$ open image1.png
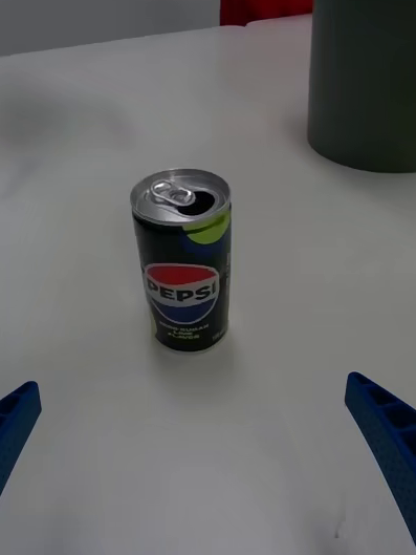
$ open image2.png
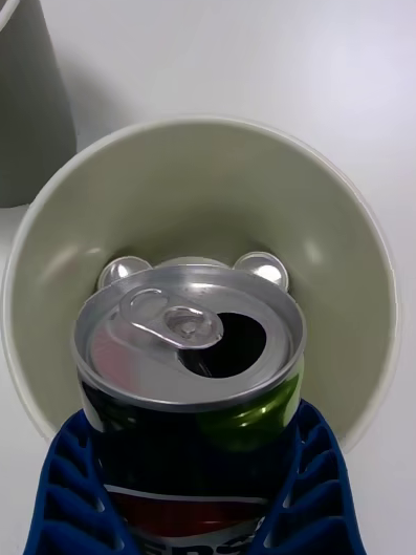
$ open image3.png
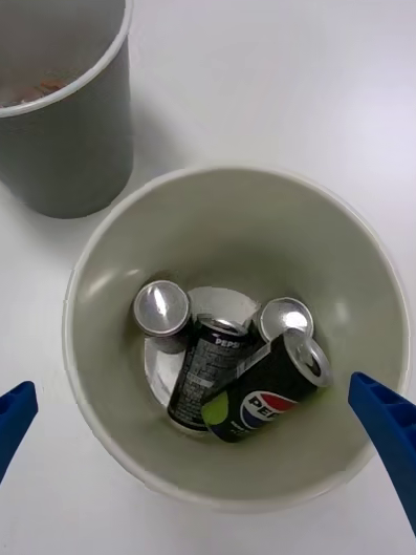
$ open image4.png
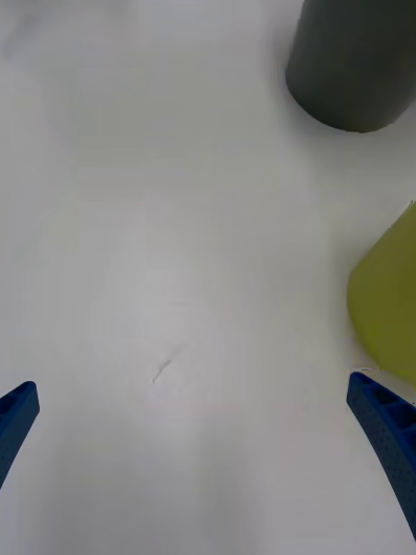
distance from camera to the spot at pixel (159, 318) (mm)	379
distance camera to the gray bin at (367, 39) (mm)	381
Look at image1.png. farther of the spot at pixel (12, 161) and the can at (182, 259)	spot at pixel (12, 161)
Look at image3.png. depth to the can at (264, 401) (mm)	291
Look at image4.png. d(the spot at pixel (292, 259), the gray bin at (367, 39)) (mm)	216
